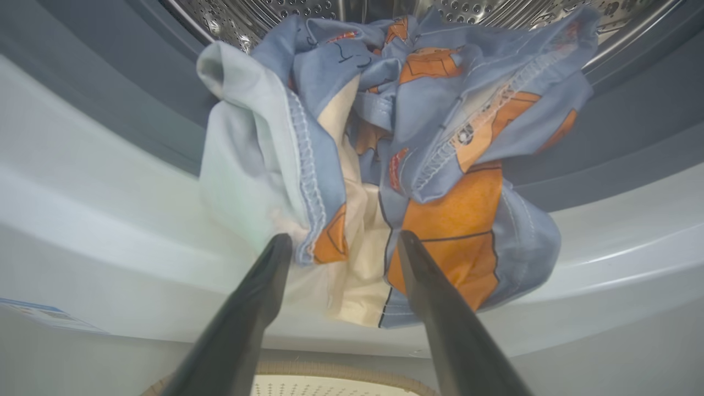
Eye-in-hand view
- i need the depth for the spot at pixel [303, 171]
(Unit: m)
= 0.094
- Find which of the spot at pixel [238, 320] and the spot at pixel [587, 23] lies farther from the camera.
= spot at pixel [587, 23]
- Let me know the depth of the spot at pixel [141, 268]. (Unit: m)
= 0.156
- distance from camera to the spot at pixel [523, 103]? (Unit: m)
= 0.122
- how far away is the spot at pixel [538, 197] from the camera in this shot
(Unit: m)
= 0.132
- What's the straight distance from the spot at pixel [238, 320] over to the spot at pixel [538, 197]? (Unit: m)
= 0.139
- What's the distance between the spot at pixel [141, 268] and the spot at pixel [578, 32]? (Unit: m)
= 0.272
